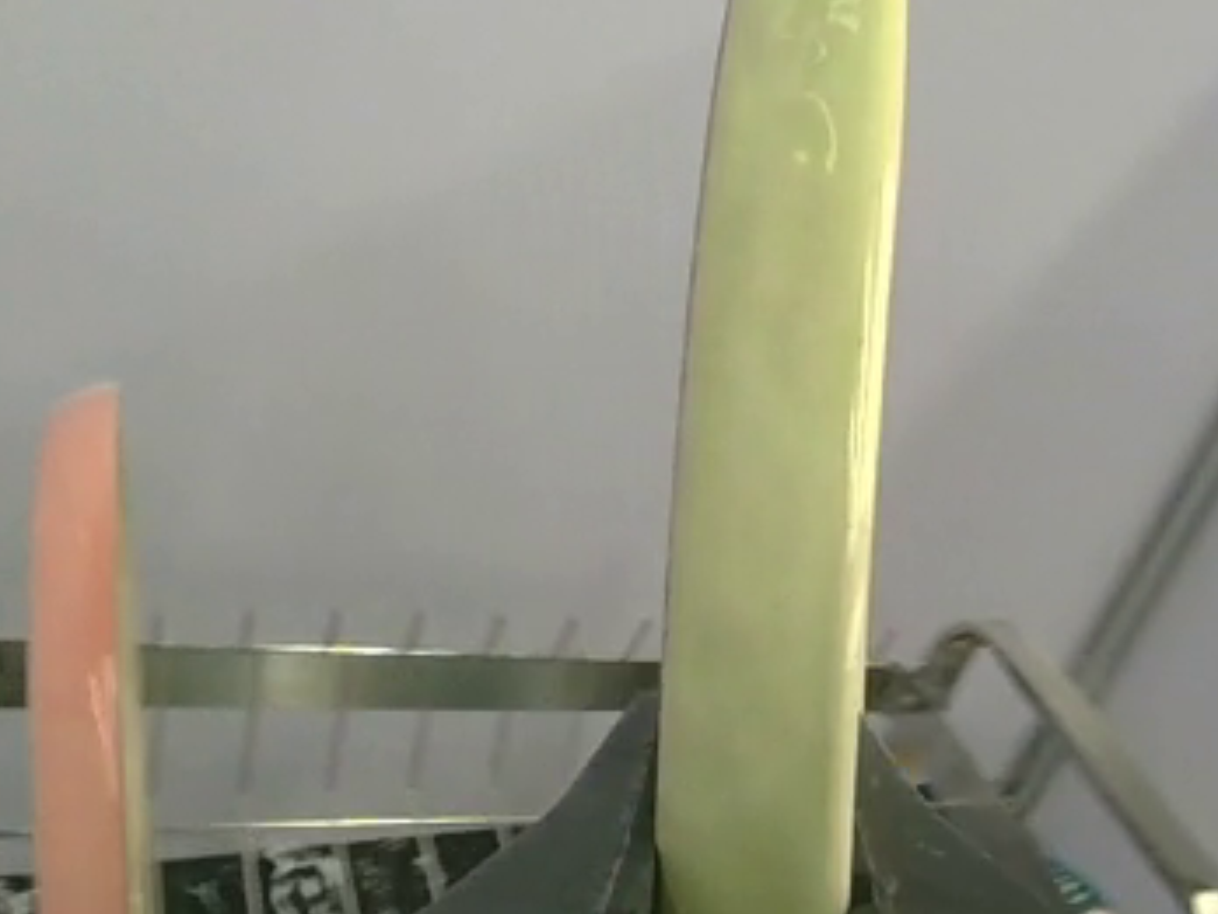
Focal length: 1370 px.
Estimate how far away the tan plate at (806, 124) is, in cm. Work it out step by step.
True size ~ 1.4 cm
Edge pixels: (671, 578), (867, 588)
Size in the image = sqrt((867 - 671)**2 + (588 - 578)**2) = 196 px
Depth = focal length * true size / size in the image = 1370 * 1.4 / 196 = 9.8 cm
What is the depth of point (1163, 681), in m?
1.074
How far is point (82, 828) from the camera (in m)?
0.246
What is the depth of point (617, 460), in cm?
80.1
